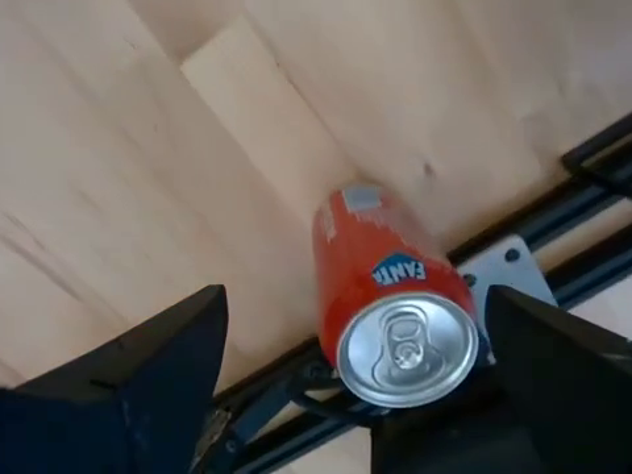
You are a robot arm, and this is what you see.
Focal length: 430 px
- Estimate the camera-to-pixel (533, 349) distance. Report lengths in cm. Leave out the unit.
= 8.7
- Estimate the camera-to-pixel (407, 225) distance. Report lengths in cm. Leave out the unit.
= 20.1
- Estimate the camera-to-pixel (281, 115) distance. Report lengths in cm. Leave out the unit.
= 24.3
